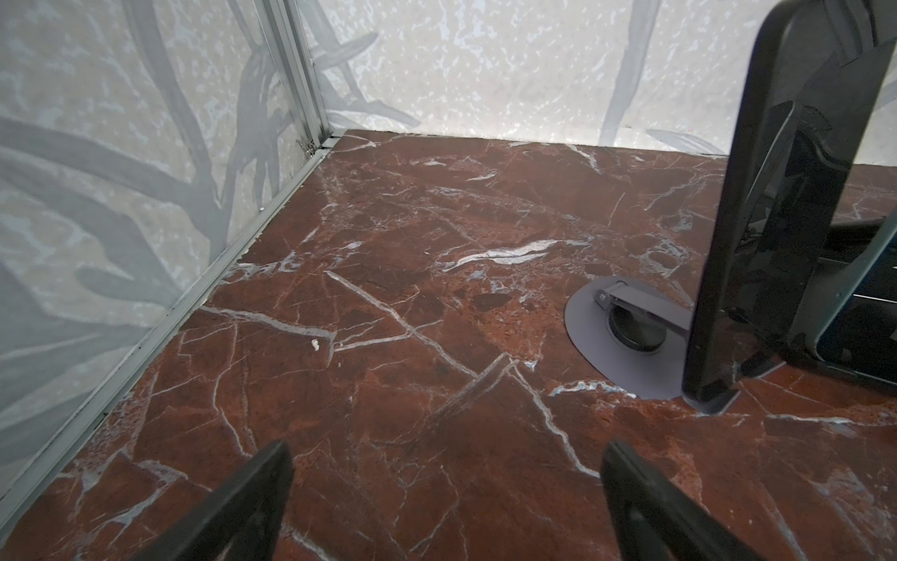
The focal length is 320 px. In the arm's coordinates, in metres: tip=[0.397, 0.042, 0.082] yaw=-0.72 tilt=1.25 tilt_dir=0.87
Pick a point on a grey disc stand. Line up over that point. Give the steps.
Grey disc stand: pixel (606, 359)
Where the gripper would land: (449, 514)
Gap right in the image ~ 0.097 m
Gap up in the image ~ 0.072 m
Image right, in the arm's axes = (cos(yaw), sin(yaw)) = (cos(-0.72), sin(-0.72)) = (0.752, -0.659)
Image up, in the arm's axes = (-sin(yaw), cos(yaw)) = (0.659, 0.752)
Move = gap right * image right + gap up * image up = 0.097 * (0.752, -0.659) + 0.072 * (0.659, 0.752) = (0.120, -0.010) m
Target = tip + move = (0.397, 0.042) + (0.120, -0.010) = (0.517, 0.032) m
Length of the move = sqrt(0.120**2 + (-0.010)**2) = 0.120 m
Lined up already (within 0.02 m)? 0.120 >= 0.02, so no
